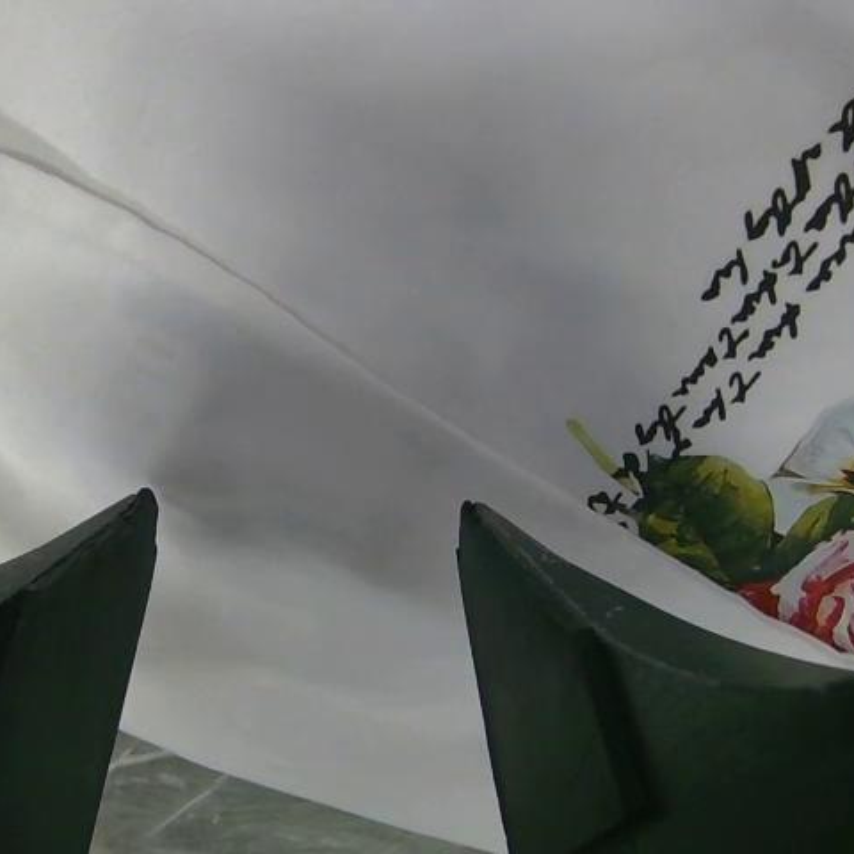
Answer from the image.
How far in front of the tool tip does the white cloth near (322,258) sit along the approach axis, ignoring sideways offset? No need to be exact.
4cm.

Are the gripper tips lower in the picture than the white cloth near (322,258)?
Yes.

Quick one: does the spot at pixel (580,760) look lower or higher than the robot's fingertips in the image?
Lower.

